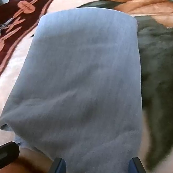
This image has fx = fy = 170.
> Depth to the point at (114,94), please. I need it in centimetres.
Roughly 16 centimetres
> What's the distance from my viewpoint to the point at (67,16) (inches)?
Roughly 9 inches
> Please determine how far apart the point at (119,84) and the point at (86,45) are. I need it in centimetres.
Roughly 7 centimetres
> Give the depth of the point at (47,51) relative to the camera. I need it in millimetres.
Roughly 217 millimetres
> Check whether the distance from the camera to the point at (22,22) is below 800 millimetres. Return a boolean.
True
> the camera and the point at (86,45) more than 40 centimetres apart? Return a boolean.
False
